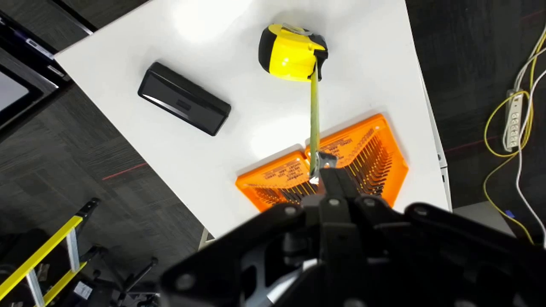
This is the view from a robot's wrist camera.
The estimated depth of the spot at x=512, y=25 from the camera is 1.32 m.
Behind the measuring tape at pixel x=292, y=53, at a greater camera distance, sits the spot at x=120, y=289, by 2.14 m.
The distance from the black box at pixel x=184, y=97 to the measuring tape at pixel x=292, y=53 is 0.18 m.
